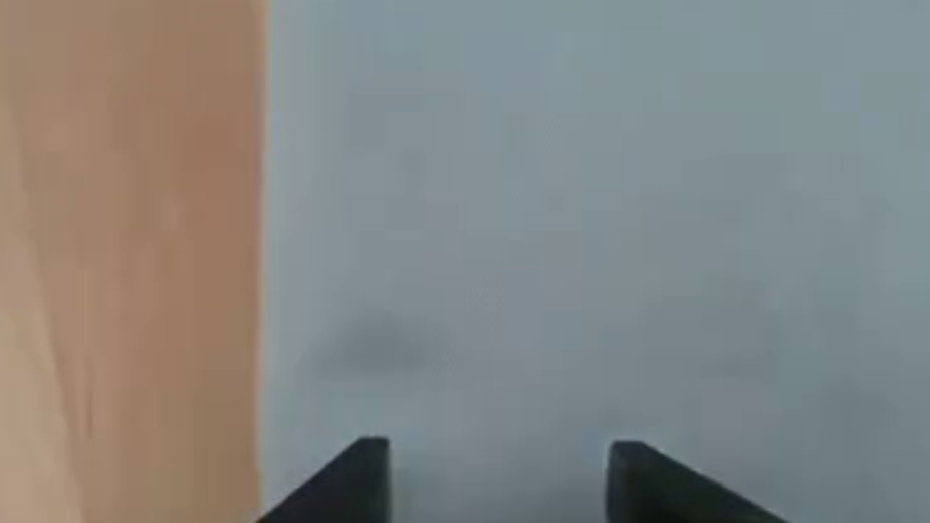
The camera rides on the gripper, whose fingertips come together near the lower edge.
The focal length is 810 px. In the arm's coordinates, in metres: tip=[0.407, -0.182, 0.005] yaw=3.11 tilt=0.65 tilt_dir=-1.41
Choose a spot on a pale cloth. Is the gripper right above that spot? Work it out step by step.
Pale cloth: at (750, 209)
Spot straight below the gripper: (506, 505)
Gap right in the image ~ 0.039 m
Gap up in the image ~ 0.044 m
Image right, in the arm's axes = (cos(yaw), sin(yaw)) = (cos(3.11), sin(3.11)) = (-1.000, 0.032)
Image up, in the arm's axes = (-sin(yaw), cos(yaw)) = (-0.032, -1.000)
Move = gap right * image right + gap up * image up = 0.039 * (-1.000, 0.032) + 0.044 * (-0.032, -1.000) = (-0.040, -0.043) m
New position = tip + move = (0.407, -0.182) + (-0.040, -0.043) = (0.367, -0.225) m
Distance to move = sqrt((-0.040)**2 + (-0.043)**2) = 0.059 m
Lined up (within 0.02 m)? 0.059 >= 0.02, so no
